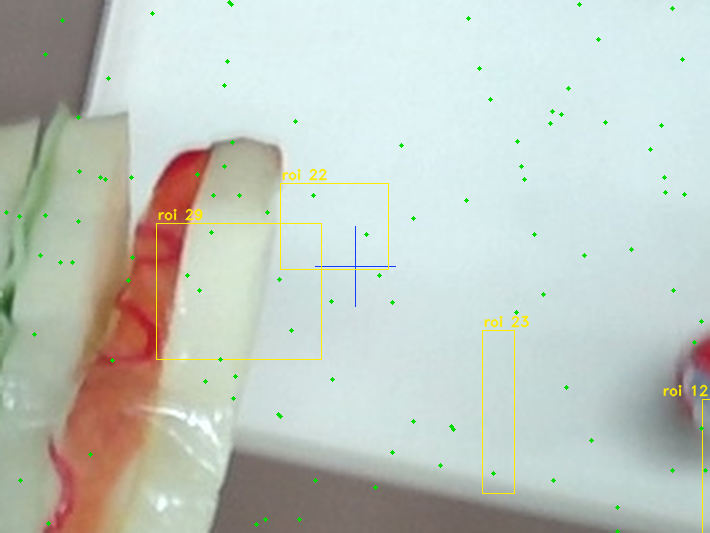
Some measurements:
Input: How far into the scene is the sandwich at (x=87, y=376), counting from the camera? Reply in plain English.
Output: Depth: 131 millimeters.
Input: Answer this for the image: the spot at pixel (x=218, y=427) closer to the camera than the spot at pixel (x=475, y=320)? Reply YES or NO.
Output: YES
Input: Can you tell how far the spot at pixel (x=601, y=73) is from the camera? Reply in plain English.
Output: Close to 433 millimeters.
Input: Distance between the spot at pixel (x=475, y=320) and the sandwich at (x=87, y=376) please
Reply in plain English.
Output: They're about 335 millimeters apart.
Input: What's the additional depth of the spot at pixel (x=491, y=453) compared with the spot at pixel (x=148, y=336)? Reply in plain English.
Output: Roughly 339 millimeters.
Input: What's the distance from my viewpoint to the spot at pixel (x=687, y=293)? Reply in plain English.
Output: That's 465 millimeters.
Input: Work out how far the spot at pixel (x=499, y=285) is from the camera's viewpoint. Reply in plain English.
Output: It's 452 millimeters away.
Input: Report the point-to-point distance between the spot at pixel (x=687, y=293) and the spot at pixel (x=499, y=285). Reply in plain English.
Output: It comes to 79 millimeters.
